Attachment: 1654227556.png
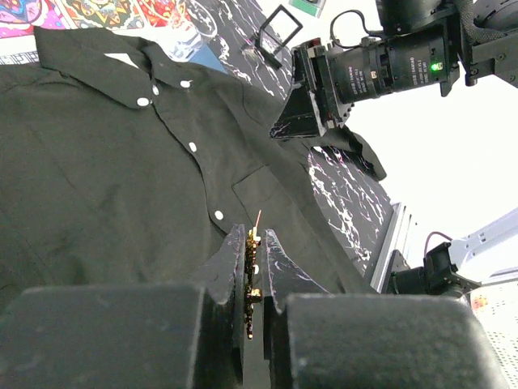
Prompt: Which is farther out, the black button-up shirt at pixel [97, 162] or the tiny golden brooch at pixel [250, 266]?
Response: The black button-up shirt.

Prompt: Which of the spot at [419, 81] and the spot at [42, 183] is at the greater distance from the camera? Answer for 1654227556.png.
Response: The spot at [419, 81].

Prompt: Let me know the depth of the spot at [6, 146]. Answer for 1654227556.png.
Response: 24.6 cm.

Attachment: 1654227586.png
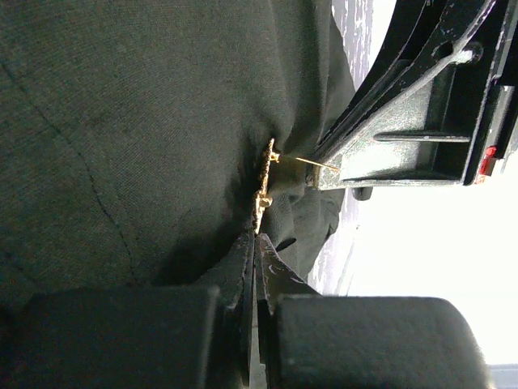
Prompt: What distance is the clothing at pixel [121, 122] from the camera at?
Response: 7.4 cm.

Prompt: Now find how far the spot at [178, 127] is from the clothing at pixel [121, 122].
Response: 2.1 cm.

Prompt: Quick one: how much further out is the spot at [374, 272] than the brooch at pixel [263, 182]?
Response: 58.9 cm.

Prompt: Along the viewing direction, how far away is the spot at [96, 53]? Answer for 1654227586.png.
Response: 6.6 cm.

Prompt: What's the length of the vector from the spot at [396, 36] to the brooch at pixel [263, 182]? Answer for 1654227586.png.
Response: 10.6 cm.

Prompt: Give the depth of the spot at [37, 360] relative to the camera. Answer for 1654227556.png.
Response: 3.0 cm.

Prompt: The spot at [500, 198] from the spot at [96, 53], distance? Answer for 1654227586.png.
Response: 64.9 cm.

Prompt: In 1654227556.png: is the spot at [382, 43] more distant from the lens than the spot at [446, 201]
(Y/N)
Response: N.

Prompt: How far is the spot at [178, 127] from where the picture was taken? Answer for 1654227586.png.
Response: 9.3 cm.

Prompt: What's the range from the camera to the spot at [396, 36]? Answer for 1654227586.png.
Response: 16.4 cm.

